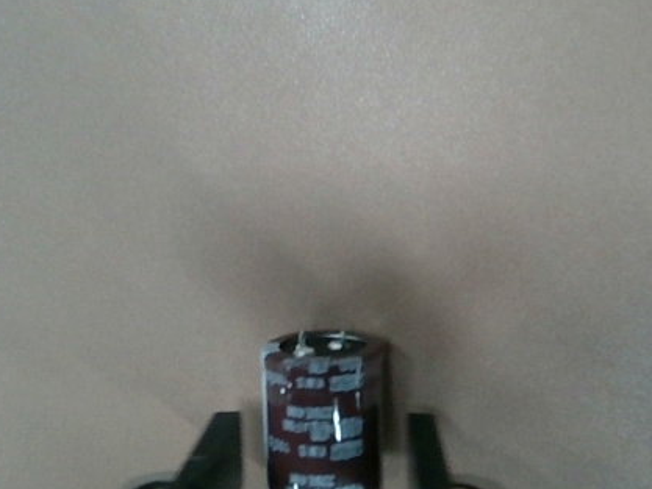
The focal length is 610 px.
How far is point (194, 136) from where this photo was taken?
0.164 meters

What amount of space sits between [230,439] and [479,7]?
0.404 feet

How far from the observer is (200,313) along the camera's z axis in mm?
169

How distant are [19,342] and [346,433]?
10.3 centimetres

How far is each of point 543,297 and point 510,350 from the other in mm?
16

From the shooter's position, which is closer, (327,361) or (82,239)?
(327,361)

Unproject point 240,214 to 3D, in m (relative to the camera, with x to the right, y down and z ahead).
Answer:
(-0.023, -0.008, 0.164)

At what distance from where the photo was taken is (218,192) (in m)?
0.164

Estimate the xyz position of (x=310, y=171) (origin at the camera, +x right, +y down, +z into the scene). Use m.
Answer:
(-0.004, -0.019, 0.159)

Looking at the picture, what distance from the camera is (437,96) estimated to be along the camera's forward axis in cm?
15.1

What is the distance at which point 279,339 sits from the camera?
0.154 metres

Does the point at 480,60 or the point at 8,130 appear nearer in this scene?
the point at 480,60

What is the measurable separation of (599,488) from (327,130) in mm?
118

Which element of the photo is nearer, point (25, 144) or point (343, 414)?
point (343, 414)

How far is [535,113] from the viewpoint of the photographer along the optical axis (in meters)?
0.148

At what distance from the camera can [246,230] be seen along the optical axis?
164 millimetres

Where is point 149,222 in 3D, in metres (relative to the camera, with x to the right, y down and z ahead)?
(-0.048, -0.006, 0.169)

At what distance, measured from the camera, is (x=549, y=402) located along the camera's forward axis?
155 millimetres

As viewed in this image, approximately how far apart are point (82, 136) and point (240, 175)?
4.6 centimetres

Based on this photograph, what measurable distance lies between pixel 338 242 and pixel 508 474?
7.7 cm

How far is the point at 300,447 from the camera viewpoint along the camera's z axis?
0.460 feet
